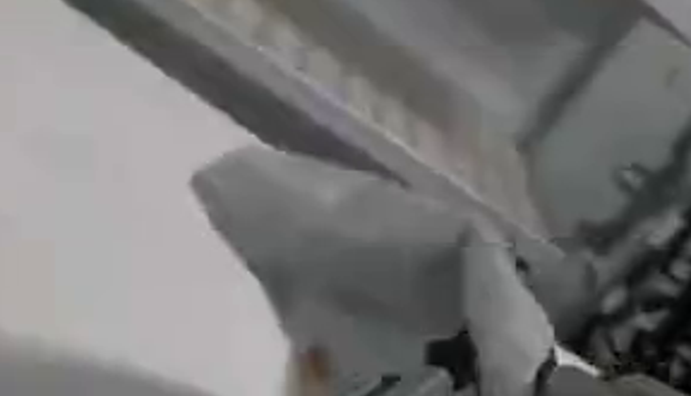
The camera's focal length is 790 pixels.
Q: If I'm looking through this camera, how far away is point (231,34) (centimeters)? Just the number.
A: 94.2
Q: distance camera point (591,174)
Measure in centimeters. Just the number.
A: 138.0
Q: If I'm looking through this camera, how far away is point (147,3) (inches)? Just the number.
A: 36.3
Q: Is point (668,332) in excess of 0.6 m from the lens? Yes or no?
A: yes
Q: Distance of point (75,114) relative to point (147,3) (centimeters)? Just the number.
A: 45.2
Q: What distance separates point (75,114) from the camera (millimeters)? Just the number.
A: 507
